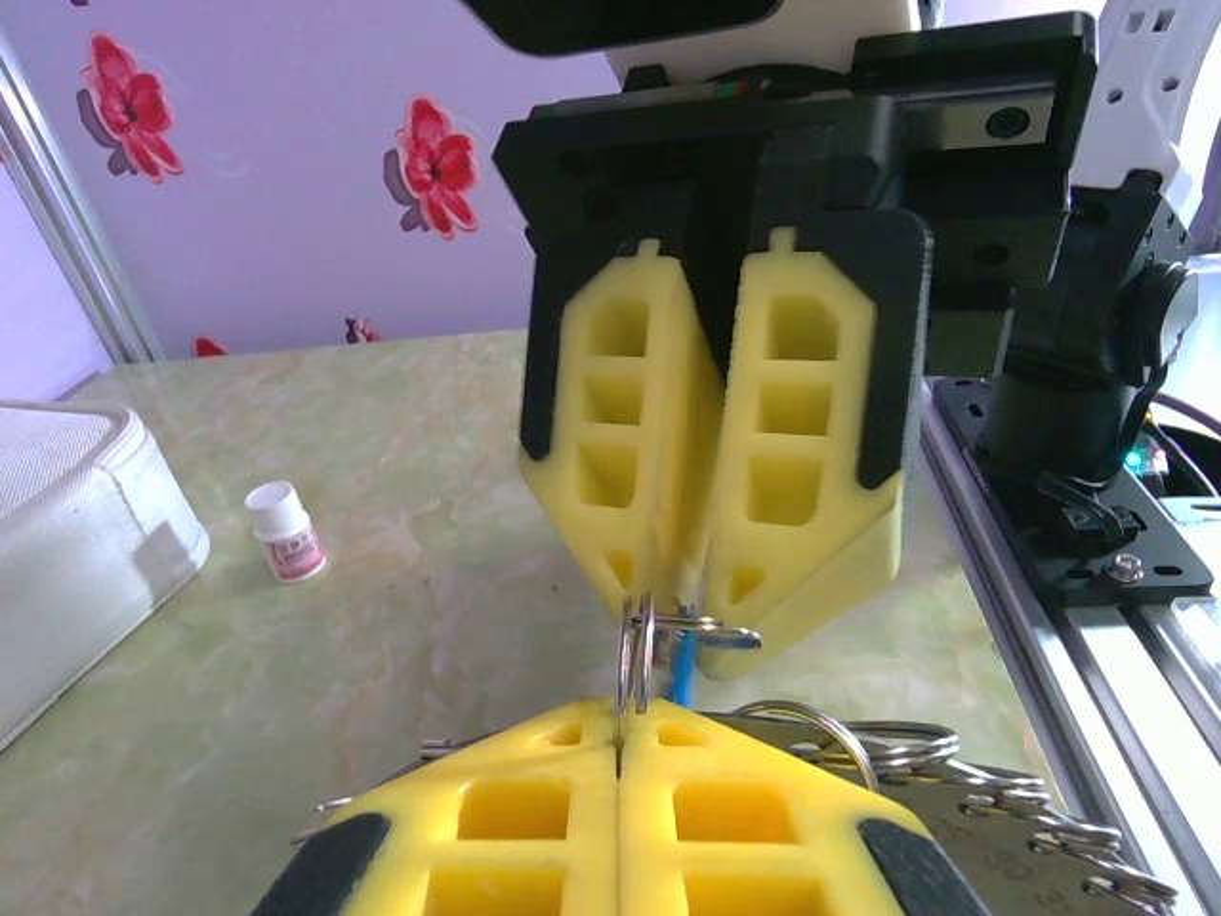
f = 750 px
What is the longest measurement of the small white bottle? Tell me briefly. Probably 56 millimeters.
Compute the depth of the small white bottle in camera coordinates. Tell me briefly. Estimated at 396 millimeters.
